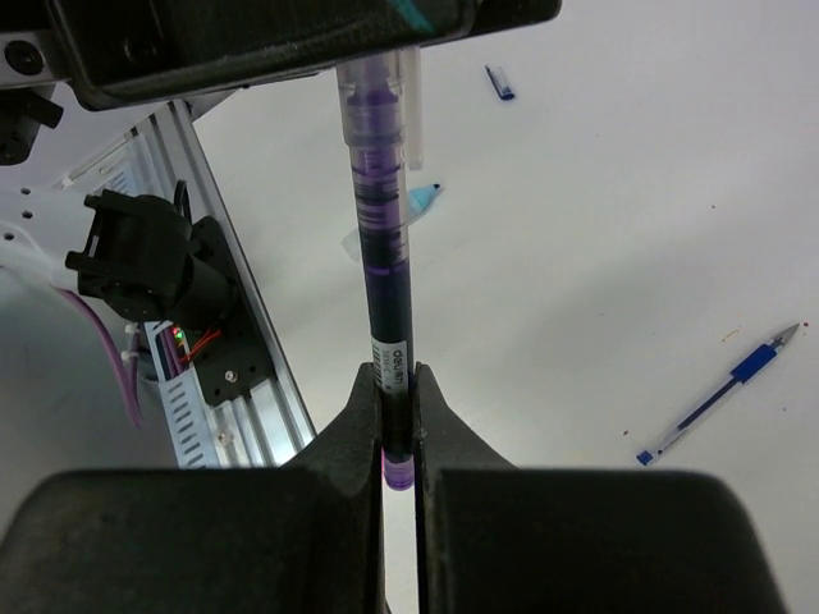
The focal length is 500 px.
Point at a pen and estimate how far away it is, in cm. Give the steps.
Pixel: (769, 351)
Endpoints: (641, 464), (798, 324)
Size in pixels = sqrt((798 - 641)^2 + (464 - 324)^2) = 210 px
True size ≈ 13.8 cm
Distance = focal length * true size / size in pixels = 500 * 13.8 / 210 = 32.9 cm
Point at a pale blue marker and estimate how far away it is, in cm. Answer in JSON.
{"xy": [422, 197], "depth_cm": 45.0}
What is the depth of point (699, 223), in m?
0.371
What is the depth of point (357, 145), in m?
0.088
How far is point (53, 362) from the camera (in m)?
0.544
